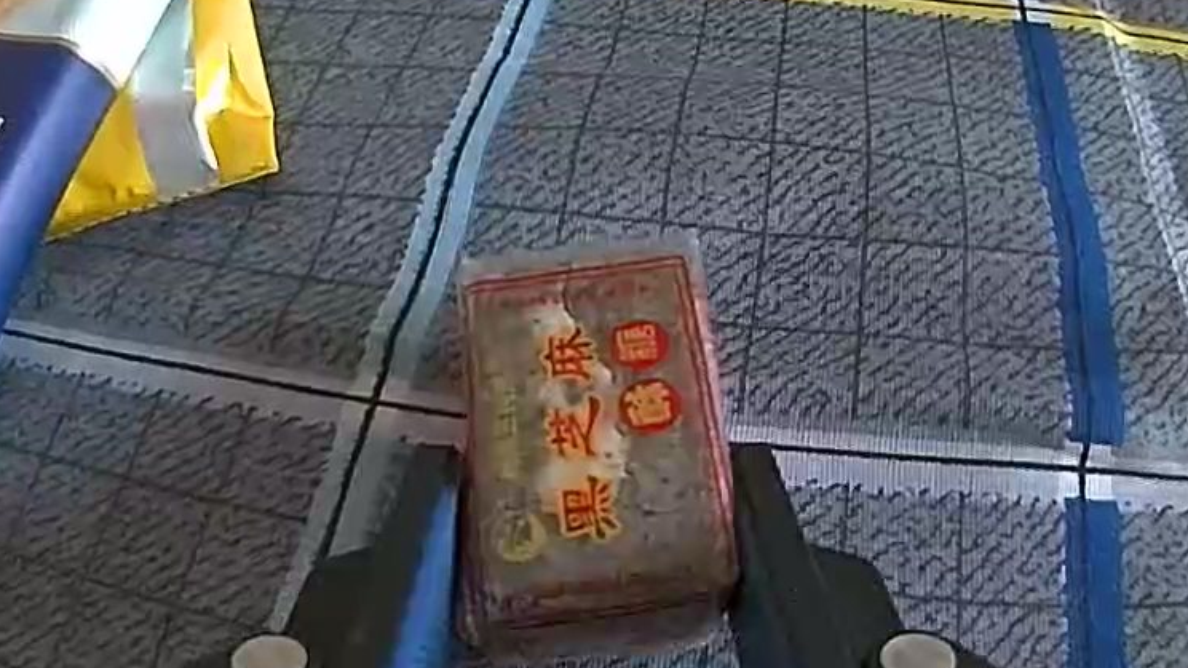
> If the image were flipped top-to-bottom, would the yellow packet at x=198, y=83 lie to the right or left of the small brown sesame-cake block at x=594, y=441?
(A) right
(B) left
(B) left
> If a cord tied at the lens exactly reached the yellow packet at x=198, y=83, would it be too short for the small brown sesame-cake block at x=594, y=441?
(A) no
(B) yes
(A) no
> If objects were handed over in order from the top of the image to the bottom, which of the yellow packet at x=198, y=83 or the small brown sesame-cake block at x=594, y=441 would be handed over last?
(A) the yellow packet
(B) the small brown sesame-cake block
(B) the small brown sesame-cake block
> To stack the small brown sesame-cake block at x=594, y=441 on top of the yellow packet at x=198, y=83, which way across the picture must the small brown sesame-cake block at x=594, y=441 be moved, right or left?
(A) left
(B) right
(A) left
